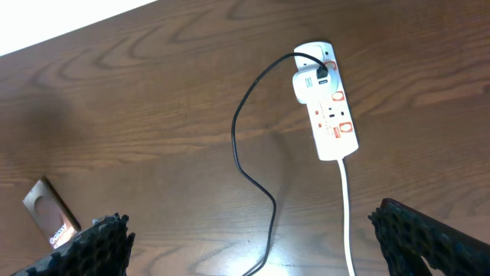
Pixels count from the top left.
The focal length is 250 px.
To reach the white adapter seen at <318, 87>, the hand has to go right.
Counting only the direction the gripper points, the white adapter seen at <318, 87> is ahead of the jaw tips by 31.7 cm.
